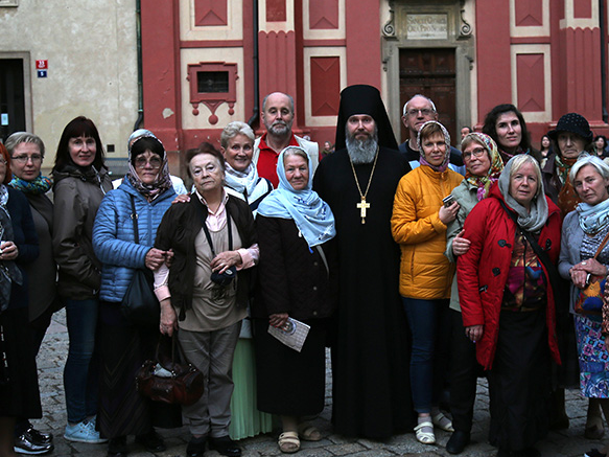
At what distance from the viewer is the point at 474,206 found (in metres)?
5.78

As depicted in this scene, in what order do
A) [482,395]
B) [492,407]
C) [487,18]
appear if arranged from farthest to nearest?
[487,18]
[482,395]
[492,407]

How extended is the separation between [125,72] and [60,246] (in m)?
18.8

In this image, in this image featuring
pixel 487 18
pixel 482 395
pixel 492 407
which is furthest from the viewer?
pixel 487 18

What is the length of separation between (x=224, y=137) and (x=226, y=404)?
1.72m

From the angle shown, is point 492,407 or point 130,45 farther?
point 130,45

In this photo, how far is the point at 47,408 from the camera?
7117 millimetres

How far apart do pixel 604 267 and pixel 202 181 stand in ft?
7.71

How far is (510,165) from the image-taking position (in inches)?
217

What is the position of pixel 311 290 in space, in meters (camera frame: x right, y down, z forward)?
(0.05, 0.38, 6.11)

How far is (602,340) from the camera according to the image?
543 centimetres

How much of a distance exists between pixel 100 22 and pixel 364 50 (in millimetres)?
6376

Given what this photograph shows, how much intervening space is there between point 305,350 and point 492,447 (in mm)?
1280

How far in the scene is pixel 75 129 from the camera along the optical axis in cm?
621

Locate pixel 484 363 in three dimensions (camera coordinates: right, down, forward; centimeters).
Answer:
(101, 76, 555)

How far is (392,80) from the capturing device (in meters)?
24.5

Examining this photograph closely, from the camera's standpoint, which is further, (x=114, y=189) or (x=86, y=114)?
(x=86, y=114)

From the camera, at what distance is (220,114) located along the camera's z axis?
80.0ft

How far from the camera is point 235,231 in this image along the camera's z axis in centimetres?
600

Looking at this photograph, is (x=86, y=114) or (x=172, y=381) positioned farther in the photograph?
(x=86, y=114)

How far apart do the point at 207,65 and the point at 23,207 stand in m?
18.9

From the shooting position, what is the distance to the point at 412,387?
6293 millimetres

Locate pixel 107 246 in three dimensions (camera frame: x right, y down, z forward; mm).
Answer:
(-1143, 101, 5901)
